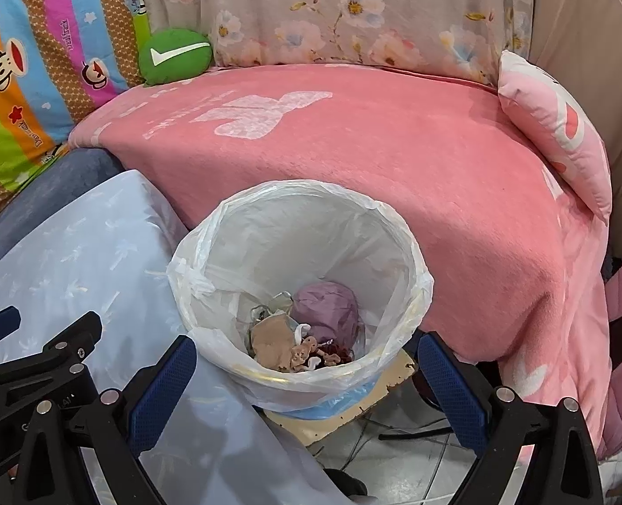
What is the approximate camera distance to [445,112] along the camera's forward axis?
17.99 inches

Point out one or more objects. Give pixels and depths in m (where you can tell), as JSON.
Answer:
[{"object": "bin", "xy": [413, 256], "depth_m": 0.253}, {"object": "purple wad", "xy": [329, 311], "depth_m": 0.401}, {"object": "worn board", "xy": [353, 411]}, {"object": "pink pillow", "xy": [555, 128]}]

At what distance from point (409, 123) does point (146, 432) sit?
0.508 metres

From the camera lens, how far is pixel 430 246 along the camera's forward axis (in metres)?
0.303

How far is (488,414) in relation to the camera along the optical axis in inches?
2.28

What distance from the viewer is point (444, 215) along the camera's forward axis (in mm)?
279

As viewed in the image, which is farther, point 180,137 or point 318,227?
point 180,137

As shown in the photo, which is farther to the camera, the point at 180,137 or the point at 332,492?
the point at 180,137

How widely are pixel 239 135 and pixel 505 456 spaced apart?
0.468 meters

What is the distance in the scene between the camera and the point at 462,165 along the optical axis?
1.085 feet

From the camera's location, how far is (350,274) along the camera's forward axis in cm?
40.7

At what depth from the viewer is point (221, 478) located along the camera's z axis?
0.463 feet

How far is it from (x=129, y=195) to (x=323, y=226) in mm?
342

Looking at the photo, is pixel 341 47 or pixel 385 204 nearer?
pixel 385 204

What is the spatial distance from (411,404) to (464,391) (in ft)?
2.999

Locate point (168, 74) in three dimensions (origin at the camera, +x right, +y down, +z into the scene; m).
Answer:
(-0.628, -0.798, 0.914)

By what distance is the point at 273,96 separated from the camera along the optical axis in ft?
1.815

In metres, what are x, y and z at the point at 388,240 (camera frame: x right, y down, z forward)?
(0.089, -0.014, 0.311)
